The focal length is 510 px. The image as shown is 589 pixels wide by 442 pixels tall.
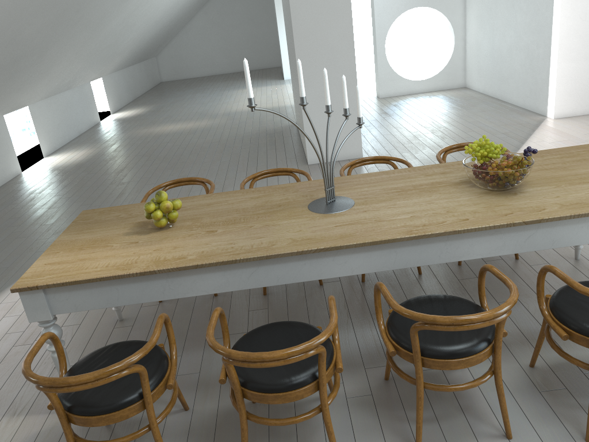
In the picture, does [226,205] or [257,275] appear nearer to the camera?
[257,275]

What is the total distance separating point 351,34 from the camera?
5.96m

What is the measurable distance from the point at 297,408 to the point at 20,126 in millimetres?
21578

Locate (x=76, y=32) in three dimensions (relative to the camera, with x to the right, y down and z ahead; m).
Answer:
(-3.14, -2.50, 7.35)

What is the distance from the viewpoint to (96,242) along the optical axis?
2769mm

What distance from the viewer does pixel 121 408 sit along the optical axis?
2.02 meters

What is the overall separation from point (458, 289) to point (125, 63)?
1244cm

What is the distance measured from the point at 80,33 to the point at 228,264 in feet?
21.5

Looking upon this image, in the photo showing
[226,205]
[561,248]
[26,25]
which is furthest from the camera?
[26,25]

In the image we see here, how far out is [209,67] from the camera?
18.5 meters

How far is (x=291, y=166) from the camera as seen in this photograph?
6.49m

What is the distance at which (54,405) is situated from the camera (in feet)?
6.57

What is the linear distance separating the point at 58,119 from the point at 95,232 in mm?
7613

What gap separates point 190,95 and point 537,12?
9.46m

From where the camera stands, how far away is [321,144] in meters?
6.40

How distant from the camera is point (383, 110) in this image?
909 cm

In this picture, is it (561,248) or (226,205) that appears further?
(561,248)

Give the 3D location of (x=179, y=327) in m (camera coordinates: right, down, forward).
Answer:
(-0.75, 0.80, 3.35)

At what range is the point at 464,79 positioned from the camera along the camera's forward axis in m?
10.2

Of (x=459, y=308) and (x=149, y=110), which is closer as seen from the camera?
(x=459, y=308)

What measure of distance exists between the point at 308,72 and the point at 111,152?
13.6 feet

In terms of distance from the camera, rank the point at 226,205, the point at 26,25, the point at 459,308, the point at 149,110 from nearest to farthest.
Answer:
the point at 459,308 → the point at 226,205 → the point at 26,25 → the point at 149,110

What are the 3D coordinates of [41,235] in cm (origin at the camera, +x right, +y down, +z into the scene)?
(-261, 30, 527)
